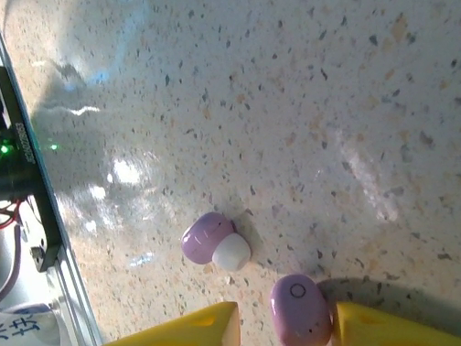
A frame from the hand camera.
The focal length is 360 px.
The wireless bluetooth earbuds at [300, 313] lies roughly 0.004 m from the fingertips.
